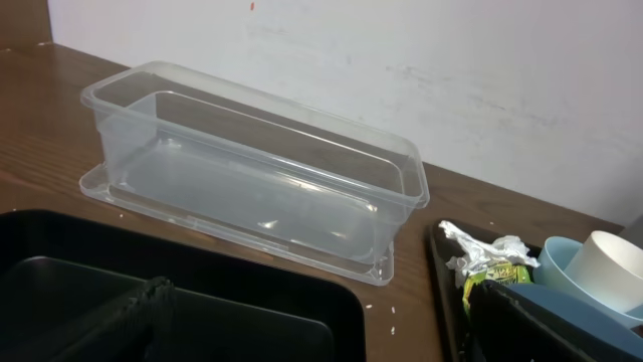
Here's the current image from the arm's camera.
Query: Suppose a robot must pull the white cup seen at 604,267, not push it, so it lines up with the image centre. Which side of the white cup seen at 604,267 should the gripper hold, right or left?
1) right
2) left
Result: 2) left
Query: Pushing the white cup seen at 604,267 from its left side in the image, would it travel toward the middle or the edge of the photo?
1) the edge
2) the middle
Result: 1) the edge
